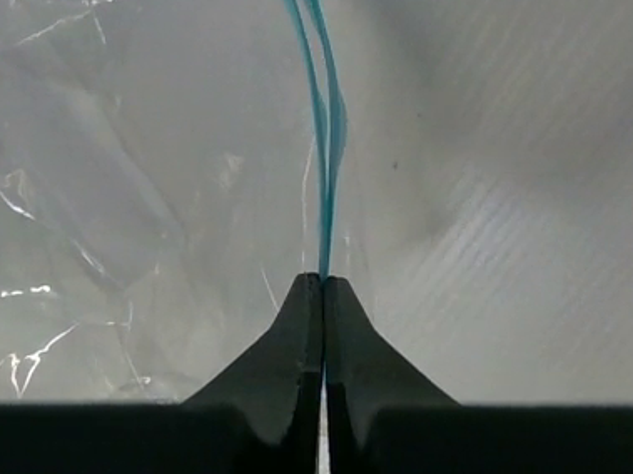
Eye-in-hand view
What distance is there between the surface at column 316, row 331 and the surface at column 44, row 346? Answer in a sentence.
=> The 3D distance between the surface at column 316, row 331 and the surface at column 44, row 346 comes to 206 millimeters.
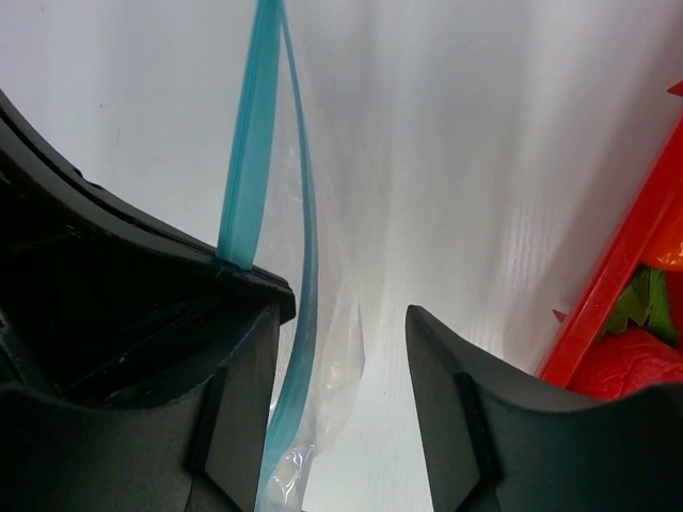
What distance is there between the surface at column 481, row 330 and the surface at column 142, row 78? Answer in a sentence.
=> The 3D distance between the surface at column 481, row 330 and the surface at column 142, row 78 comes to 346 millimeters.
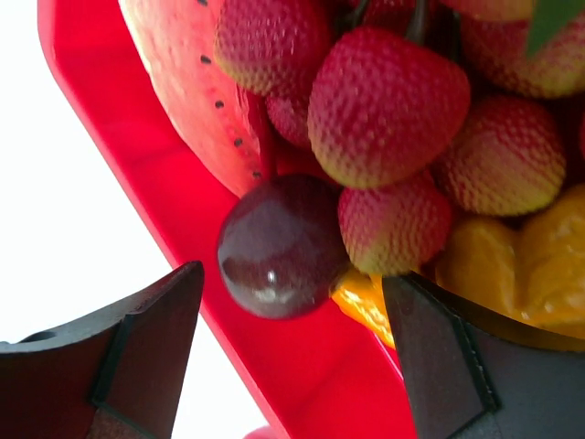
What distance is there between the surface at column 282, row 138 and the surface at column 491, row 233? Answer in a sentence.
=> The 3D distance between the surface at column 282, row 138 and the surface at column 491, row 233 comes to 90 millimeters.
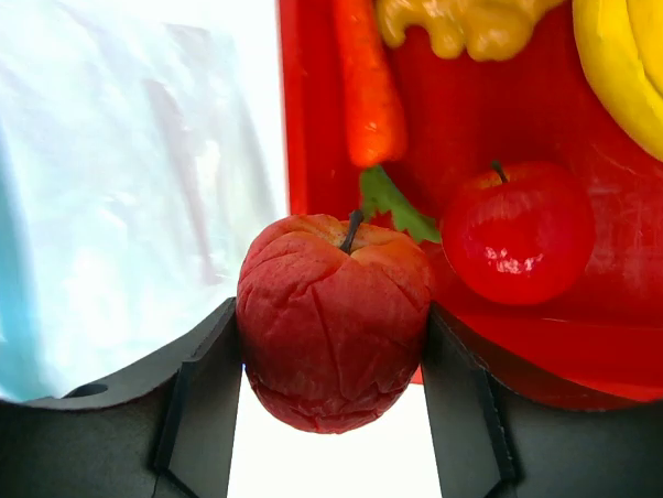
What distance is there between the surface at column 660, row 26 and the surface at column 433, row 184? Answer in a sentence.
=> The 3D distance between the surface at column 660, row 26 and the surface at column 433, row 184 comes to 141 millimeters.
